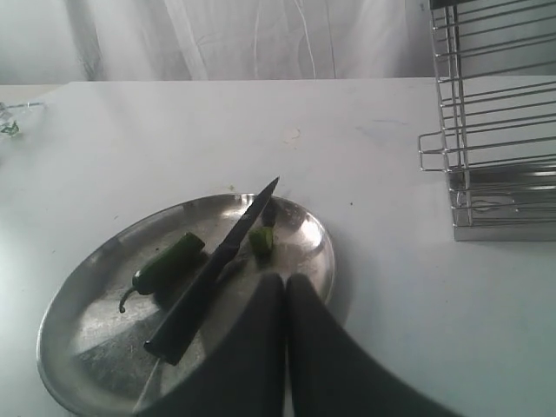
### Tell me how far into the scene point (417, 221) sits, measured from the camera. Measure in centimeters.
38.9 centimeters.

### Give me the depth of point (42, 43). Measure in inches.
45.8 inches.

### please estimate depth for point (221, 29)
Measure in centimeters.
88.4 centimeters.

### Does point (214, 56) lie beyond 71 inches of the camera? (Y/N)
N.

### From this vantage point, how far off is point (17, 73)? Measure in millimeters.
1308 millimeters.

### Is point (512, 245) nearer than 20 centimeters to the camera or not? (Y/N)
N.

